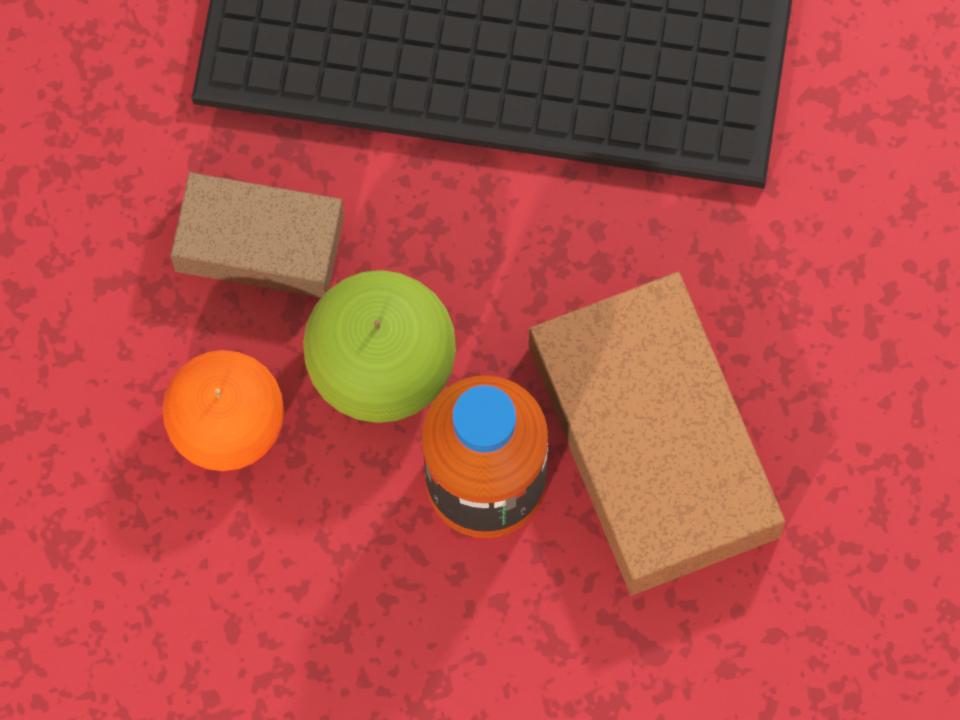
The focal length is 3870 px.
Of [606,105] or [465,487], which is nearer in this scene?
[465,487]

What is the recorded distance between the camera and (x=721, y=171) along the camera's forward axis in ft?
6.55

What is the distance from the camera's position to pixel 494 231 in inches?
78.94

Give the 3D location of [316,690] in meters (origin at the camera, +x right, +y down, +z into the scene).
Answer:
(-0.082, 0.166, 1.942)

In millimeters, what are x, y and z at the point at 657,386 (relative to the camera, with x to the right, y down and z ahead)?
(89, 13, 1942)

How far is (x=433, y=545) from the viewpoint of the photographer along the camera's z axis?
77.20 inches

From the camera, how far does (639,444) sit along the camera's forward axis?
1934 millimetres

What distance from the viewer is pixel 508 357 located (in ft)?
6.52

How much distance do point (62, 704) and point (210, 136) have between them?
308 millimetres

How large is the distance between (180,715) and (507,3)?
0.41 m

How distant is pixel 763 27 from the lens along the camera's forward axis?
2.02m

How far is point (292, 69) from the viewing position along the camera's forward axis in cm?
201.2

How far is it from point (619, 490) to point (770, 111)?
224mm

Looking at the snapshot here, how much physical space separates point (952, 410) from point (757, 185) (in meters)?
0.15

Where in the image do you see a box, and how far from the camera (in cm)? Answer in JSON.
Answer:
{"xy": [655, 433], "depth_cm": 193.6}

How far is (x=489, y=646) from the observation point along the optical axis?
194.7 centimetres
